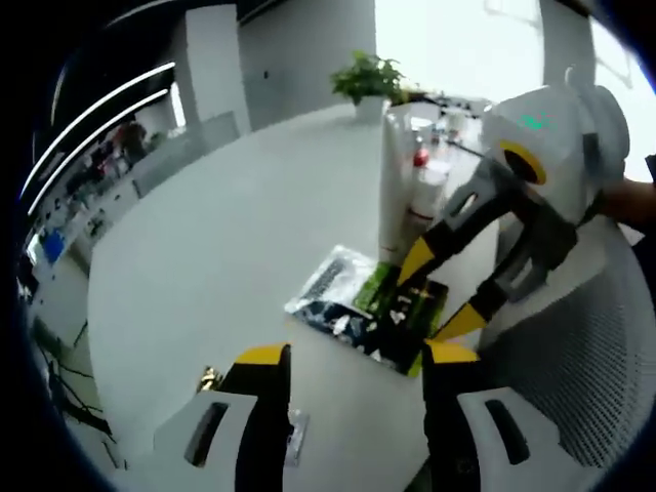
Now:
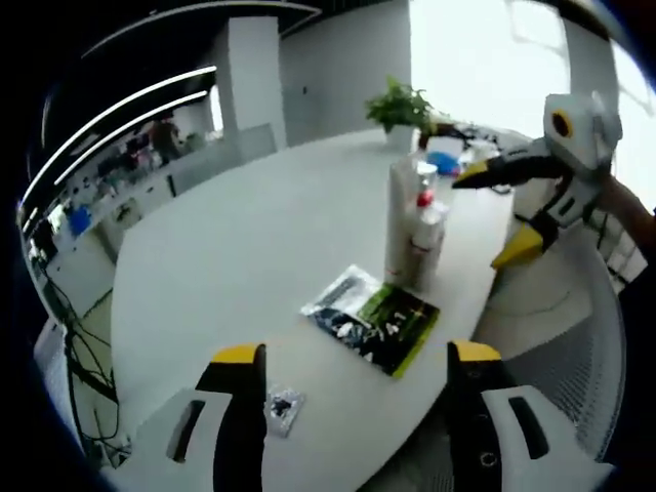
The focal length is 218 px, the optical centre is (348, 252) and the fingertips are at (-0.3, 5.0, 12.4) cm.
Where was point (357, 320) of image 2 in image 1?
[354, 311]
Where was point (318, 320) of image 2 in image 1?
[307, 317]
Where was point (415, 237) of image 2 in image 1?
[414, 203]
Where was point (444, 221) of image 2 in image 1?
[446, 182]
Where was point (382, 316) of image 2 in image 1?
[383, 302]
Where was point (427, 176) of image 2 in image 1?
[422, 132]
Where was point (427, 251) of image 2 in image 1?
[430, 219]
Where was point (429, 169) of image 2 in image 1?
[424, 123]
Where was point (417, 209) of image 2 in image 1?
[414, 170]
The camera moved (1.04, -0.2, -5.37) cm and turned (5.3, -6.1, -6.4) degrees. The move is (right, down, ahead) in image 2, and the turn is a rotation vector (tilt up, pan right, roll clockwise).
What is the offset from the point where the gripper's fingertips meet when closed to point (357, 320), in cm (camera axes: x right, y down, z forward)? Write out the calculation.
Same point in image 1: (354, 311)
Lens distortion: small
Corrected for the turn = (354, 311) rotated by (-5.3, 6.1, 6.4) degrees = (370, 335)
Parallax in y = 335 - 320 = 15 px
Pixels from centre = 335 - 252 = 83 px
Depth = (focal length * move down - pixels from centre * move ahead) / parallax = (218 * (-0.2) - 83 * (-5.37)) / 15 = (-43.6 - (-445.71)) / 15 = 402.11 / 15 = 26.8 cm
Right of the camera ≈ 1.0 cm
Down from the camera ≈ 8.6 cm
Offset = (right, down, depth) - fingertips = (1.0, 8.6, 26.8) - (-0.3, 5.0, 12.4) = (1.3, 3.6, 14.4) cm
Between the fingers? no
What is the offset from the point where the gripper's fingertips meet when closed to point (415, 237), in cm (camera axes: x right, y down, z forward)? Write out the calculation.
Same point in image 1: (414, 203)
Lens distortion: small
Corrected for the turn = (414, 203) rotated by (-5.3, 6.1, 6.4) degrees = (443, 231)
Parallax in x = 443 - 415 = 28 px
Pixels from centre = 443 - 348 = 95 px
Depth = (focal length * move right - pixels from centre * move ahead) / parallax = (218 * 1.04 - 95 * (-5.37)) / 28 = (226.72 - (-510.15)) / 28 = 736.87 / 28 = 26.3 cm
Right of the camera ≈ 8.3 cm
Down from the camera ≈ -1.9 cm
Offset = (right, down, depth) - fingertips = (8.3, -1.9, 26.3) - (-0.3, 5.0, 12.4) = (8.6, -6.9, 13.9) cm
Between the fingers? no
